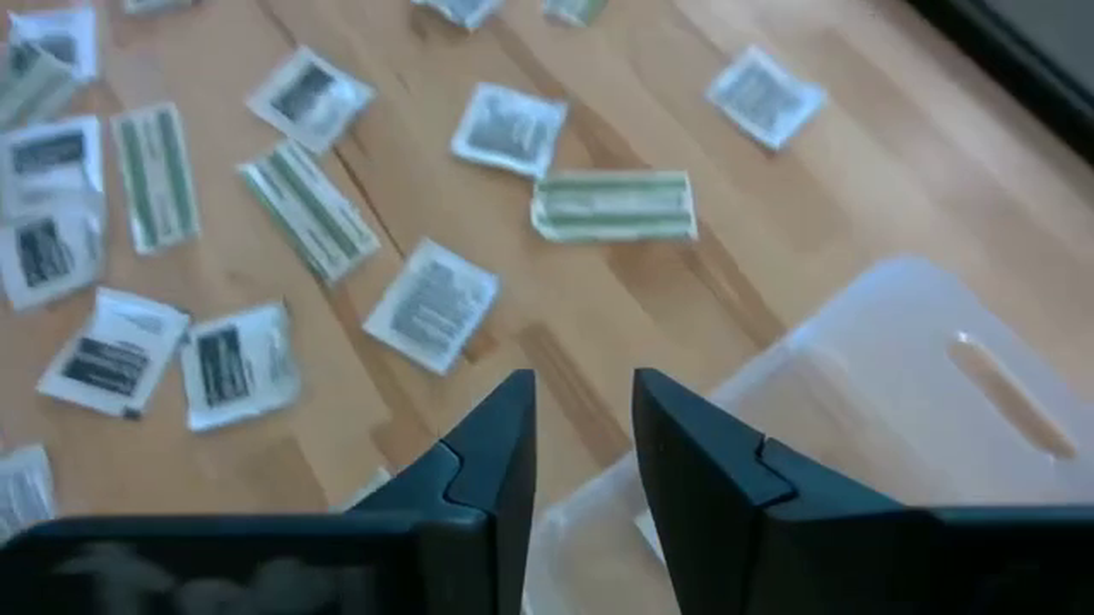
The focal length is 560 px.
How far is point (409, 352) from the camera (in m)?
0.274
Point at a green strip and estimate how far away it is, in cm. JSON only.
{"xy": [164, 118], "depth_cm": 31.6}
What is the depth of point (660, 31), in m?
0.345
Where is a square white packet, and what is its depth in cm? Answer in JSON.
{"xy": [510, 125], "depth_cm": 31.9}
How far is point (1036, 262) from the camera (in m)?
0.299
